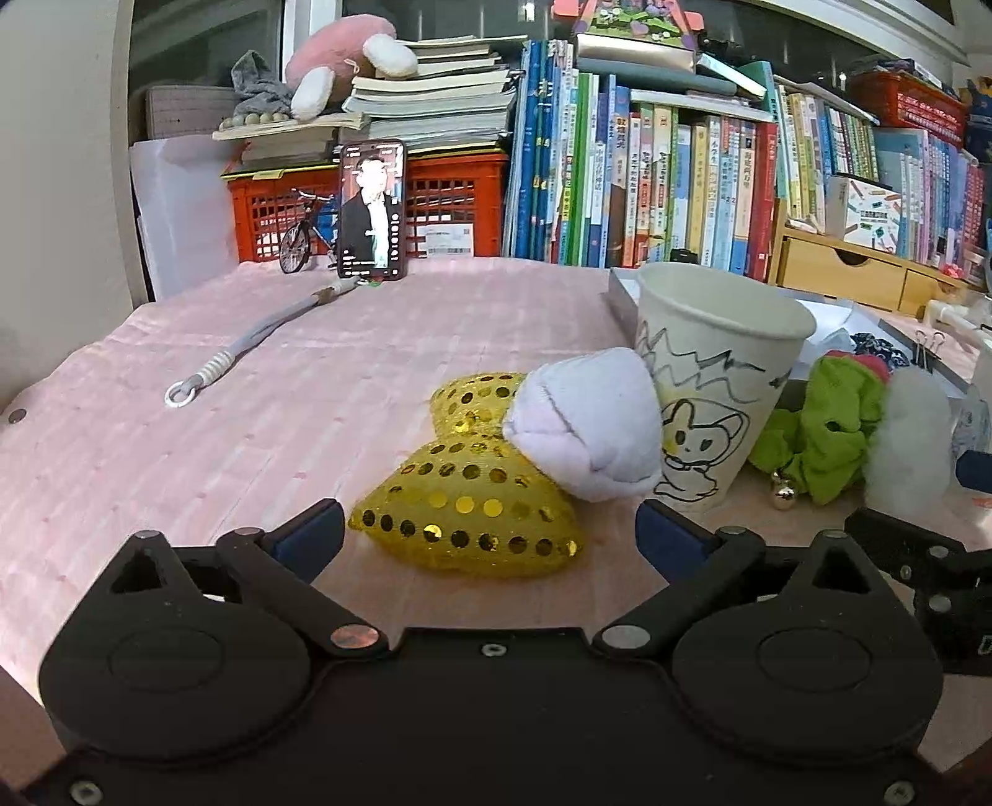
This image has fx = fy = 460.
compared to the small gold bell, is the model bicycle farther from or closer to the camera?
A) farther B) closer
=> A) farther
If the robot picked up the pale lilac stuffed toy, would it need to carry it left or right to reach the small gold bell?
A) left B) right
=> B) right
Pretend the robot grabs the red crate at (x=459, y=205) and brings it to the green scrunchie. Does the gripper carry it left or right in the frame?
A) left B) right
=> B) right
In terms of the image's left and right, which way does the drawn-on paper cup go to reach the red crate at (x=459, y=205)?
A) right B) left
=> B) left
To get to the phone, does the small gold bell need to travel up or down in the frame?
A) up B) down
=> A) up
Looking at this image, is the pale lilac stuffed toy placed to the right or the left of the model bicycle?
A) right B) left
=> A) right
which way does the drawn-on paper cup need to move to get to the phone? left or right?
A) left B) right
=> A) left
